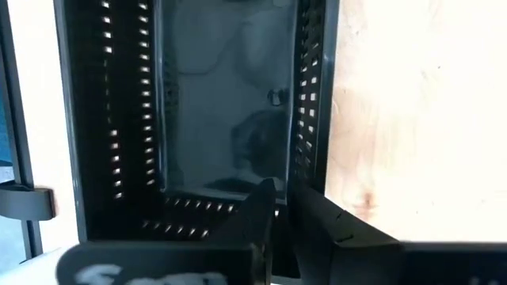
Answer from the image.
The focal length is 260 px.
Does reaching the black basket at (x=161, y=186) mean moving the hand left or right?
Left.
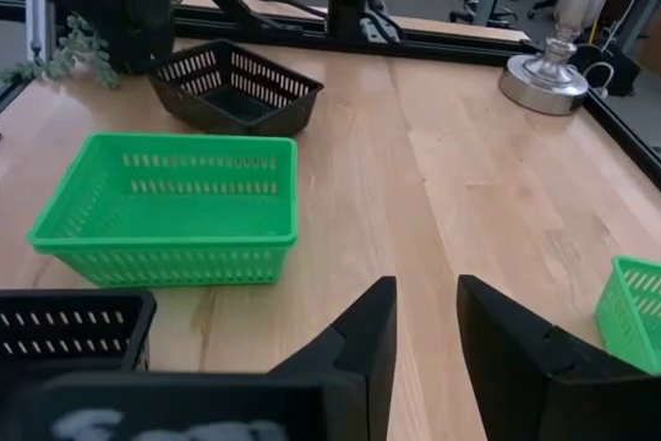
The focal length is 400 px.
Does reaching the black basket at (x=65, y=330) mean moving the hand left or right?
Left.
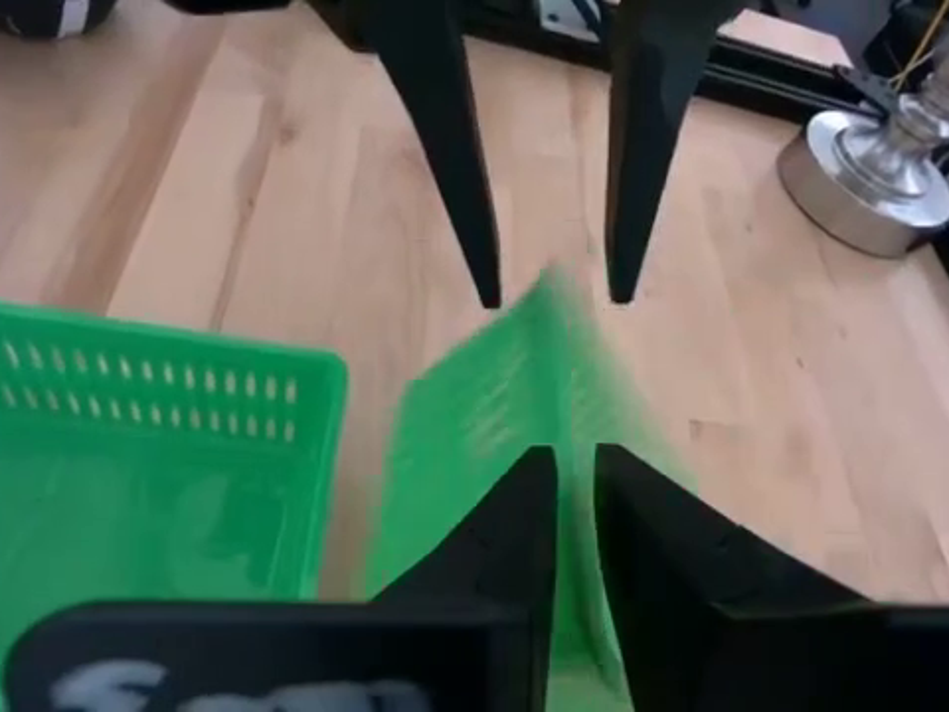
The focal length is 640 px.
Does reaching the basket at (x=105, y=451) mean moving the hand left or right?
Left.
